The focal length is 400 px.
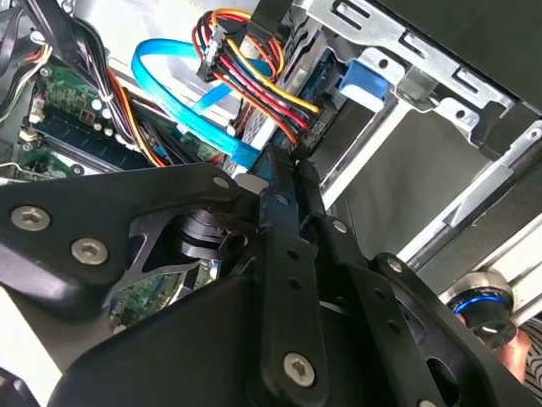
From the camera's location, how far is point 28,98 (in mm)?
306

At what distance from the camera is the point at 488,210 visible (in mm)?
153

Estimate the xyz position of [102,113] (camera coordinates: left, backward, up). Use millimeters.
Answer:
(128, -296, 69)

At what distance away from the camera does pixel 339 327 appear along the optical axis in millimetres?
87

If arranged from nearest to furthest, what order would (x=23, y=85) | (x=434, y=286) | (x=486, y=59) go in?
(x=486, y=59)
(x=434, y=286)
(x=23, y=85)

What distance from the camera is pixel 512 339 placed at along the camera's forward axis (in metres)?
0.395

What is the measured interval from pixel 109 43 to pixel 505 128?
0.270m

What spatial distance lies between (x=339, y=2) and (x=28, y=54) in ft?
0.747

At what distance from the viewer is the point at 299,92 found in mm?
157

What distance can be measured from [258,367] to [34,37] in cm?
26.6

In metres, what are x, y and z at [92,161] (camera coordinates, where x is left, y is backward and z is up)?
(0.136, -0.296, 0.032)

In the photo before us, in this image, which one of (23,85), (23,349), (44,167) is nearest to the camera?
(23,349)

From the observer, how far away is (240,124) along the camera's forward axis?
0.242 m

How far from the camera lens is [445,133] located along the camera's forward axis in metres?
0.219

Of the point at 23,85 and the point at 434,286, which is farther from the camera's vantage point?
the point at 23,85

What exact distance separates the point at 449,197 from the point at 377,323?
4.38 inches

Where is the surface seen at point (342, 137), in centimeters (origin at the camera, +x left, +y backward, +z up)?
(-2.9, -16.2, 2.7)

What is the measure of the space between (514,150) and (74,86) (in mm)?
288

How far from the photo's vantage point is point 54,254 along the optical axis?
0.214 feet

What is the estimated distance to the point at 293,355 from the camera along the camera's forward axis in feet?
0.215

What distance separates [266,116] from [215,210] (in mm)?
73

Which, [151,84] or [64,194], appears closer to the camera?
[64,194]

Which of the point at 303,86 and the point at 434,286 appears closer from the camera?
the point at 303,86
